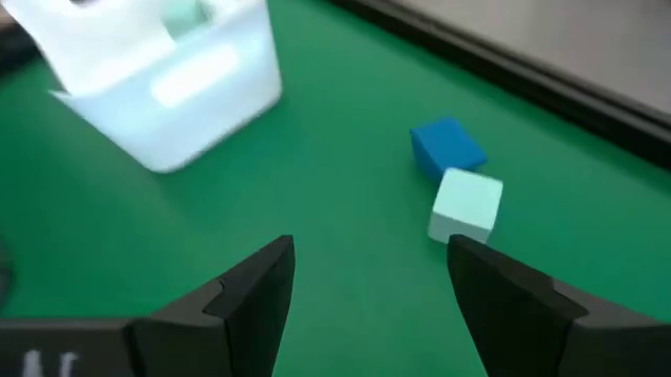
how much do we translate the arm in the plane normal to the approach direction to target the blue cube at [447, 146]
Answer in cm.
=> Right: 5.3 centimetres and up: 1.1 centimetres.
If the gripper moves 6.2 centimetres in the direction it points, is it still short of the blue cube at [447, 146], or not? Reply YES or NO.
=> YES.
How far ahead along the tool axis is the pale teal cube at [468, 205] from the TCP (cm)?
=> 5.4 centimetres.
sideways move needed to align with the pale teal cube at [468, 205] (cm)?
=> Right: 5.2 centimetres.
